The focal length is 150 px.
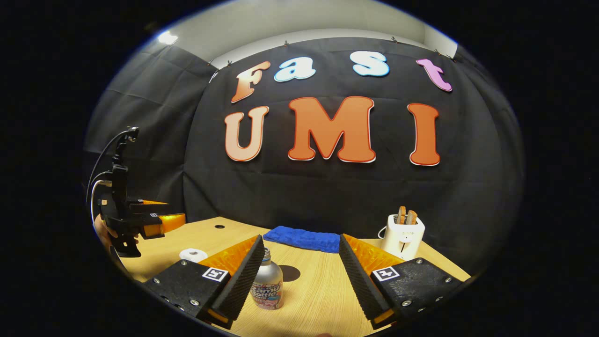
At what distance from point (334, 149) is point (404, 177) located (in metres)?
0.317

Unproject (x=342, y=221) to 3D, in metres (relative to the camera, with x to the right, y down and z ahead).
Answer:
(0.180, 0.244, 0.605)

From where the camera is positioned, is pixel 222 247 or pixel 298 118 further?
pixel 298 118

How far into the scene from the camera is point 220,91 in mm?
832

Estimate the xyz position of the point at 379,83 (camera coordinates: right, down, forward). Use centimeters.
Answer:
(37.4, -48.0, 52.5)

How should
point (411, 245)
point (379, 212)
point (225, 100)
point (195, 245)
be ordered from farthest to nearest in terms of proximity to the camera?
point (225, 100) > point (379, 212) > point (195, 245) > point (411, 245)

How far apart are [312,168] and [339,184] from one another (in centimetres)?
13.4

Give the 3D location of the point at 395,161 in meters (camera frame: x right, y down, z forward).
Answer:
(0.373, -0.047, 0.510)

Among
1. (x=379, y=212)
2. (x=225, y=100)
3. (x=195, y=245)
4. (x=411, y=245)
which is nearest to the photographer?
(x=411, y=245)

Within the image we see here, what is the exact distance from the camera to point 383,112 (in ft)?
1.703

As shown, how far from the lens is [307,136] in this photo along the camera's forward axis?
2.034 feet

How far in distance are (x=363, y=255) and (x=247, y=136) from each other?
2.492ft

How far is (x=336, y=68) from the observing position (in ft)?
1.965

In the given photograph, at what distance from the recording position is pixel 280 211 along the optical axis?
677 mm

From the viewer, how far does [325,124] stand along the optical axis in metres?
0.596

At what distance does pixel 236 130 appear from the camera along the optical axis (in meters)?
0.740

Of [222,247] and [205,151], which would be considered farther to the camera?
[205,151]

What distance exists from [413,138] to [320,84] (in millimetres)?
517

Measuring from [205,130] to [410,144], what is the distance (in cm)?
115.3

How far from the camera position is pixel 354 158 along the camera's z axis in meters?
0.559

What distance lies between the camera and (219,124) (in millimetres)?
786

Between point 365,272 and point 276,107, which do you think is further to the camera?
point 276,107

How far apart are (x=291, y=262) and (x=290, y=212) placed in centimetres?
27.2
